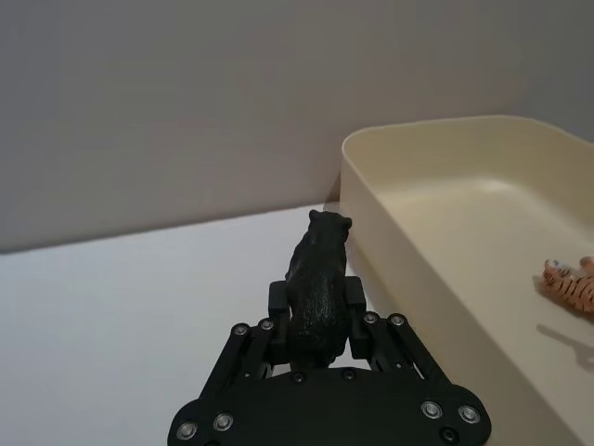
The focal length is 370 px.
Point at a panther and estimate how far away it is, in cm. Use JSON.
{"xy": [318, 274], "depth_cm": 16.1}
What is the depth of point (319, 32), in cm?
28.2
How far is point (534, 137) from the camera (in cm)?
38.7
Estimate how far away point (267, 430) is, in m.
0.098
